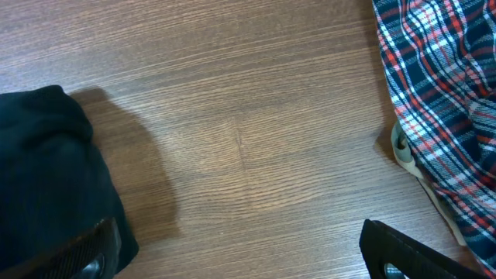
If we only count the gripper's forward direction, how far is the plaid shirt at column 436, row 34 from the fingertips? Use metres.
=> 0.193 metres
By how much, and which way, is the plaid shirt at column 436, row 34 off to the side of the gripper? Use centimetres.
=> right by 18.5 centimetres
